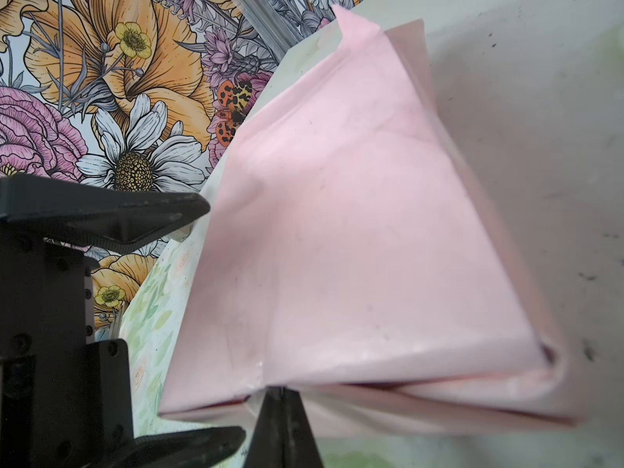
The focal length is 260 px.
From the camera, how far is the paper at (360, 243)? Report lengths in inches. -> 3.0
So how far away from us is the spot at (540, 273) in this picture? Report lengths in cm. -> 11.3
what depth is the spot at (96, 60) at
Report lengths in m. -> 0.487
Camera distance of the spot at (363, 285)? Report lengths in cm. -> 7.1
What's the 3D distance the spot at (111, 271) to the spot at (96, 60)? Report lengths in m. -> 0.426
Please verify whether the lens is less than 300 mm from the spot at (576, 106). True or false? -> True
